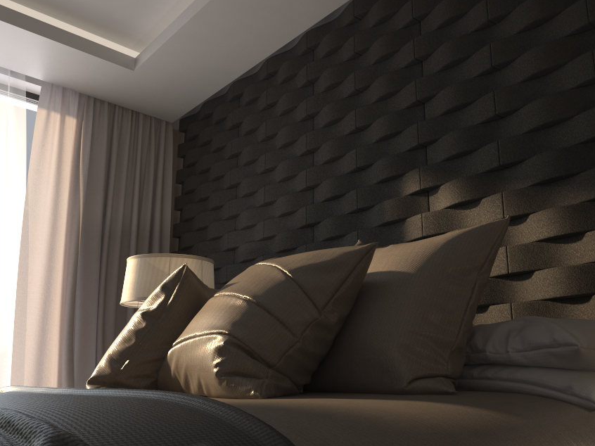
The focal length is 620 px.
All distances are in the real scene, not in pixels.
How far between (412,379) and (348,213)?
4.97 ft

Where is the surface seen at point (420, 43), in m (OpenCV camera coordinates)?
(0.54, -0.78, 2.64)

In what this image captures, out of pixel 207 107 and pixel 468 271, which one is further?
pixel 207 107

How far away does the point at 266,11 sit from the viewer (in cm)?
324

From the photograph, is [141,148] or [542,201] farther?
[141,148]

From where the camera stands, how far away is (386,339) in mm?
1550

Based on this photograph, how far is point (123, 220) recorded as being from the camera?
174 inches

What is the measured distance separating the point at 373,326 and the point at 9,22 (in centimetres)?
287

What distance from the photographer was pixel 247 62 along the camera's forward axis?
380 centimetres

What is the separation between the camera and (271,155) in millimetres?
3538

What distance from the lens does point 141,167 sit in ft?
14.9

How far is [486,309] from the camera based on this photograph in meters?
2.20

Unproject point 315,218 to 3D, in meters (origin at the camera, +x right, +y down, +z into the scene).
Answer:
(0.09, -0.02, 3.11)

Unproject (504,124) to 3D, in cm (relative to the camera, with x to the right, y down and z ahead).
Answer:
(78, -37, 226)

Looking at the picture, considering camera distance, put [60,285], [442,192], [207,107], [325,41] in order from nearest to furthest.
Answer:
[442,192] → [325,41] → [60,285] → [207,107]

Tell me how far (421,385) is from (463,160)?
1189 millimetres

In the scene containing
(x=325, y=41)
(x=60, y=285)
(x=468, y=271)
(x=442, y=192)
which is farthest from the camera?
(x=60, y=285)

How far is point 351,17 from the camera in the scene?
10.1 ft

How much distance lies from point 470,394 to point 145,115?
373 cm

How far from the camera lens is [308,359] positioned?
5.28 ft

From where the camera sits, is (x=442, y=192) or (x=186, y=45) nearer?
(x=442, y=192)

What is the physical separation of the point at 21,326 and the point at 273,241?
160cm

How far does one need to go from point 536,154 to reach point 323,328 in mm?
1049
